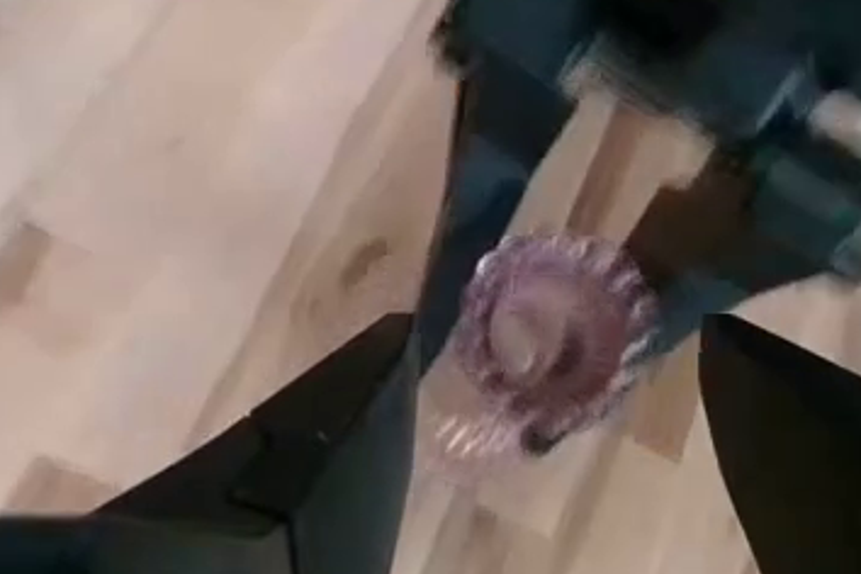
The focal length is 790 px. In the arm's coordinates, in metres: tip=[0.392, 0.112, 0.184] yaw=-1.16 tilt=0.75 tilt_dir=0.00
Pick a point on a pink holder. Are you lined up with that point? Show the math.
Pink holder: at (541, 341)
Spot straight below the gripper: (339, 423)
Gap right in the picture: about 0.017 m
Gap up in the picture: about 0.010 m
Picture right, in the arm's axes = (cos(yaw), sin(yaw)) = (cos(-1.16), sin(-1.16)) = (0.399, -0.917)
Picture up, in the arm's axes = (-sin(yaw), cos(yaw)) = (0.917, 0.399)
Move = gap right * picture right + gap up * picture up = 0.017 * (0.399, -0.917) + 0.010 * (0.917, 0.399) = (0.016, -0.012) m
New position = tip + move = (0.392, 0.112) + (0.016, -0.012) = (0.408, 0.100) m
Distance to move = sqrt(0.016^2 + (-0.012)^2) = 0.02000 m
Lined up (within 0.02 m)? 0.02000 >= 0.02, so no
